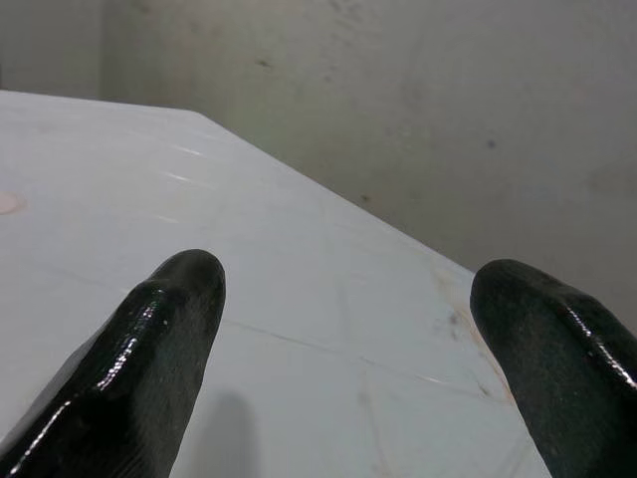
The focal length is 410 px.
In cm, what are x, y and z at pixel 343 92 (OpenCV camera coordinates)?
(3.8, -30.4, 84.6)

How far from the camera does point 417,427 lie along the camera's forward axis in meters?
0.213

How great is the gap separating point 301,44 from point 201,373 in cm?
91.9

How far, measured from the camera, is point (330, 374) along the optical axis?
0.234 m

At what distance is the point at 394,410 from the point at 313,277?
0.460ft

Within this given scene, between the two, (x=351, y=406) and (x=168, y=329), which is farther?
(x=351, y=406)

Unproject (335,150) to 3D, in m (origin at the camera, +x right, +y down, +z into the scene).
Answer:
(0.023, -0.186, 0.872)

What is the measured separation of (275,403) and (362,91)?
73.9cm

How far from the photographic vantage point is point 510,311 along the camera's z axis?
0.286 ft

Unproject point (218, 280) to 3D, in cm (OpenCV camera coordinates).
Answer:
(-2.5, 1.0, 9.6)

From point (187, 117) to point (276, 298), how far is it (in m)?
0.578

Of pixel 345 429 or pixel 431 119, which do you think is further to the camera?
pixel 431 119

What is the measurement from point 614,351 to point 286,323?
221 mm

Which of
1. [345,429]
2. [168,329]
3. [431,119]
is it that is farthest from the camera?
[431,119]

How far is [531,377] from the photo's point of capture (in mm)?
79

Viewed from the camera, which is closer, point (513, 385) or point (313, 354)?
point (513, 385)

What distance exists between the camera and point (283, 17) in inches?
35.75

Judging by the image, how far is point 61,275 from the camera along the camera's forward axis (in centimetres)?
26.4

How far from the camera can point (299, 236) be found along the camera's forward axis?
40.5cm

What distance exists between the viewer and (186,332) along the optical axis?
7.5cm

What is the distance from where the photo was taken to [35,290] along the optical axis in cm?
24.6

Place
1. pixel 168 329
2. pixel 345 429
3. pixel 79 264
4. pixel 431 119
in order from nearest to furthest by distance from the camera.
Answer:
pixel 168 329 < pixel 345 429 < pixel 79 264 < pixel 431 119
